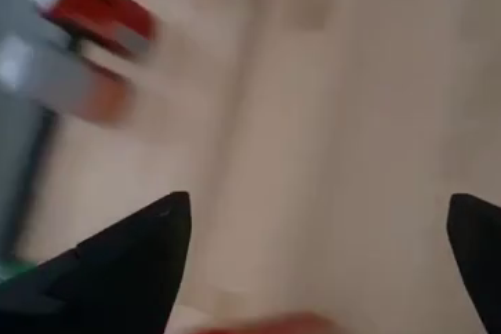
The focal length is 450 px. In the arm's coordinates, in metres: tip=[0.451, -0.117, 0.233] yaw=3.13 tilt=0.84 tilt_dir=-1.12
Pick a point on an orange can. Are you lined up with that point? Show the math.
Orange can: at (79, 2)
Going straight down, the gripper lands at: (441, 273)
Error right in the image ~ -0.289 m
Error up in the image ~ 0.254 m
Image right, in the arm's axes = (cos(yaw), sin(yaw)) = (cos(3.13), sin(3.13)) = (-1.000, 0.012)
Image up, in the arm's axes = (-sin(yaw), cos(yaw)) = (-0.012, -1.000)
Move = error right * image right + error up * image up = -0.289 * (-1.000, 0.012) + 0.254 * (-0.012, -1.000) = (0.286, -0.257) m
New position = tip + move = (0.451, -0.117) + (0.286, -0.257) = (0.737, -0.374) m
Length of the move = sqrt(0.286**2 + (-0.257)**2) = 0.385 m
Lined up (within 0.02 m)? 0.385 >= 0.02, so no
